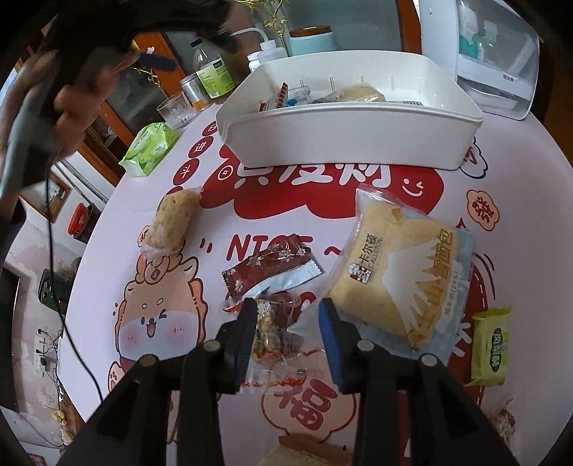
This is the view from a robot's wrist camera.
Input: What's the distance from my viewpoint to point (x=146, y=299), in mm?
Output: 245 millimeters
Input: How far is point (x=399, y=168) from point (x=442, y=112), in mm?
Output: 95 millimeters
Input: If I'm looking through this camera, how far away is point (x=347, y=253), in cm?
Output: 17.4 centimeters
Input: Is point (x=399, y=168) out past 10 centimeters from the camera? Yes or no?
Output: yes
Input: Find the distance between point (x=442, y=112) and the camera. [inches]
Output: 5.5 inches
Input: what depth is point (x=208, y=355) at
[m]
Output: 0.069 meters
